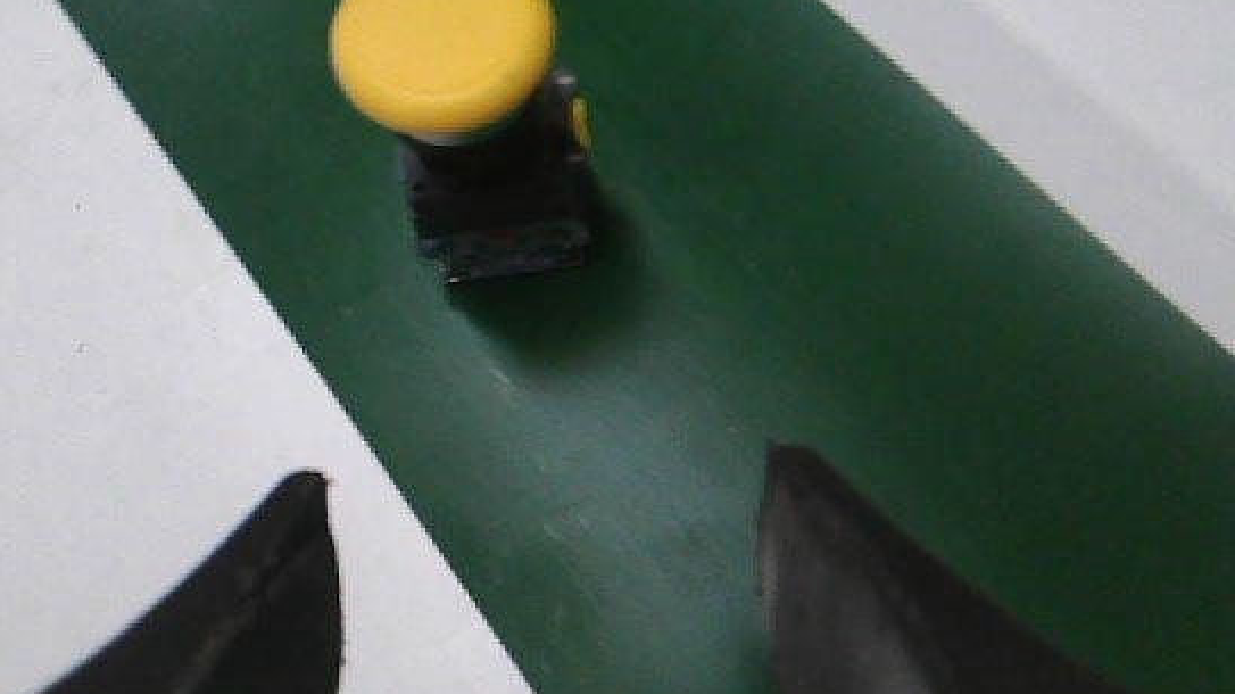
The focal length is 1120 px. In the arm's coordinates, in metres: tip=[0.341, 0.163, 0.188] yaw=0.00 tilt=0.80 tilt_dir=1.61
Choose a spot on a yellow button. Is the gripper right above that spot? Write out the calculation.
Yellow button: pixel (444, 28)
Where the gripper would land: (588, 650)
Offset right in the image ≈ -0.019 m
Offset up in the image ≈ 0.093 m
Image right, in the arm's axes = (cos(yaw), sin(yaw)) = (cos(0.00), sin(0.00)) = (1.000, 0.000)
Image up, in the arm's axes = (-sin(yaw), cos(yaw)) = (0.000, 1.000)
Move = offset right * image right + offset up * image up = -0.019 * (1.000, 0.000) + 0.093 * (0.000, 1.000) = (-0.019, 0.093) m
New position = tip + move = (0.341, 0.163) + (-0.019, 0.093) = (0.322, 0.256) m
Distance to move = sqrt((-0.019)^2 + 0.093^2) = 0.095 m
Lined up (within 0.02 m)? 0.095 >= 0.02, so no
